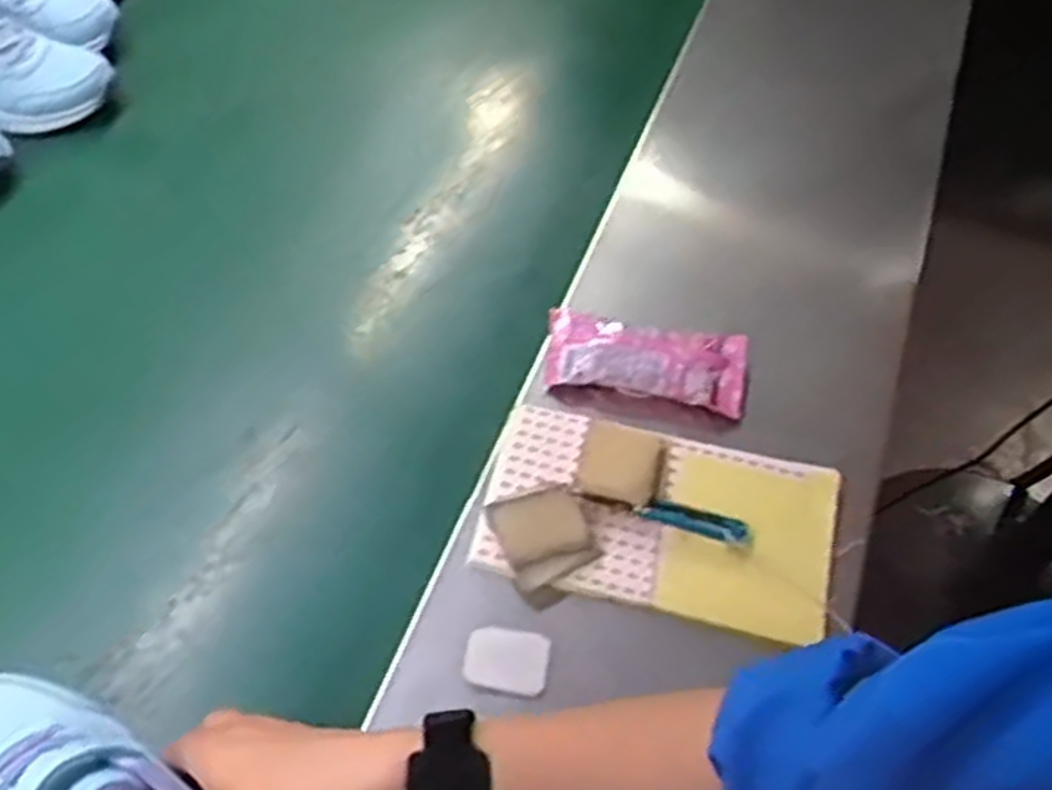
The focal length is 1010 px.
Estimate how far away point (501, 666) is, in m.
0.56
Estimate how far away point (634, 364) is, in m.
0.67
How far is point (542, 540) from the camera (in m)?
0.60
